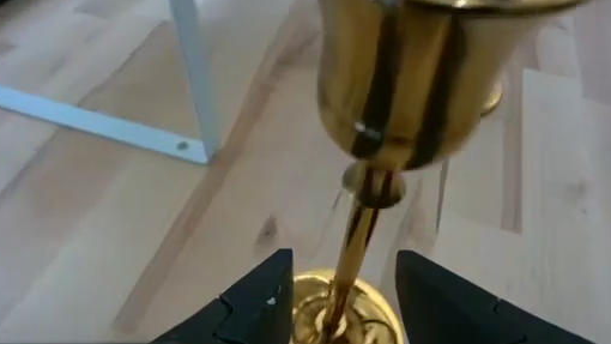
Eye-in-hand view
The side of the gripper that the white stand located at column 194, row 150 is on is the left.
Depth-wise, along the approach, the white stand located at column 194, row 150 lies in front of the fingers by 12.8 cm.
